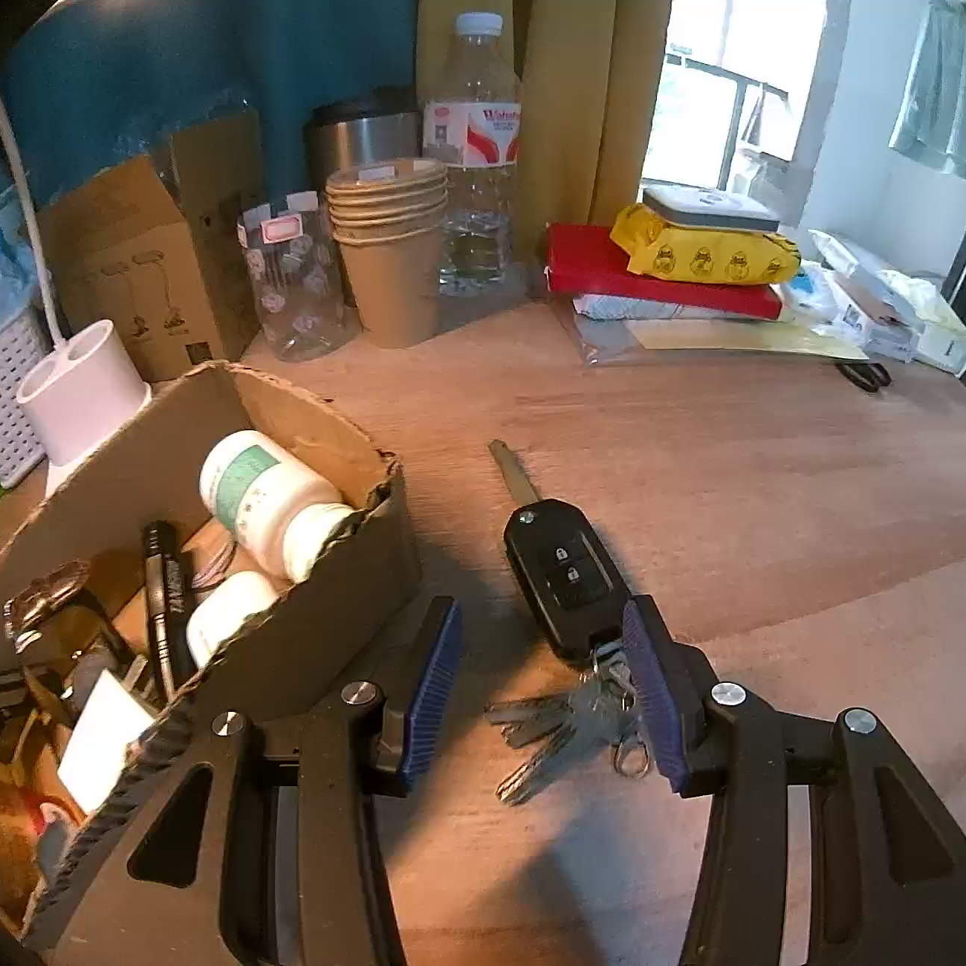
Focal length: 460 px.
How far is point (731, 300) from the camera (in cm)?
29.9
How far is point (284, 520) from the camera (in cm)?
14.0
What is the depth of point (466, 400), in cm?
25.2
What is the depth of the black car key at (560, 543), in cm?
18.1
